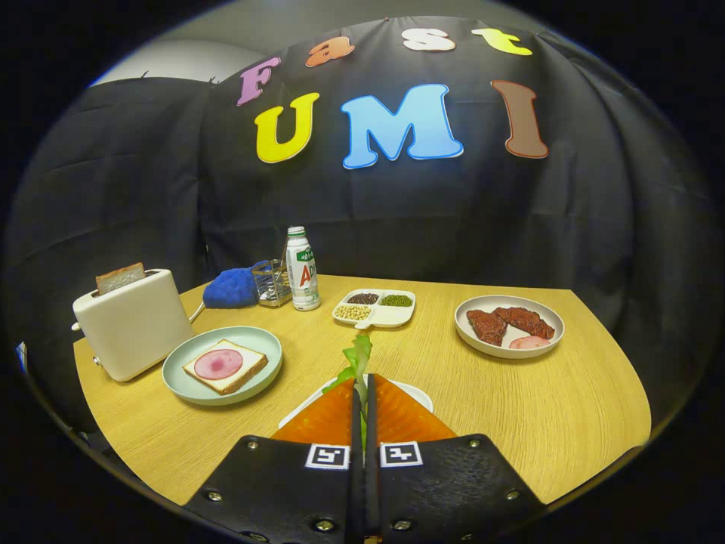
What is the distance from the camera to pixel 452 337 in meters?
0.384

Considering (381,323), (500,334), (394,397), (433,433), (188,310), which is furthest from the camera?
(188,310)

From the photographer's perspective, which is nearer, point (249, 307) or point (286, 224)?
point (249, 307)

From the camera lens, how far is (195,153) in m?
0.932

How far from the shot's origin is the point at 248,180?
0.843 meters

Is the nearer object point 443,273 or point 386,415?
point 386,415

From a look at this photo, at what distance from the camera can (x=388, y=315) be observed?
0.473 m

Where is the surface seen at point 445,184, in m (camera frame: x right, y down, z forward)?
(0.216, -0.264, 0.584)

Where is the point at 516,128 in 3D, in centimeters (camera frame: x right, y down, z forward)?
(40.2, -44.4, 44.5)

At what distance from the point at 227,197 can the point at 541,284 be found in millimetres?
1209

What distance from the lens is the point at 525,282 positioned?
57.5cm

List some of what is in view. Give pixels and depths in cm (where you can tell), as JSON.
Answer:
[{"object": "green leafy greens", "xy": [359, 355]}, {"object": "boxy cream toaster", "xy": [132, 323]}, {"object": "round pale-green plate", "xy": [196, 387], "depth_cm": 25.5}]

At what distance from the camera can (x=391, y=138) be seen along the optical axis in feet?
1.955

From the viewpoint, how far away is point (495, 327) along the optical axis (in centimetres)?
36.5

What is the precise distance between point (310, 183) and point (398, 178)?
0.289m

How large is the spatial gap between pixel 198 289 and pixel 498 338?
0.885 m

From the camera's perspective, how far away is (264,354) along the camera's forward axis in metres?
0.329

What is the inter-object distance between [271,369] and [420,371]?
21.0 cm
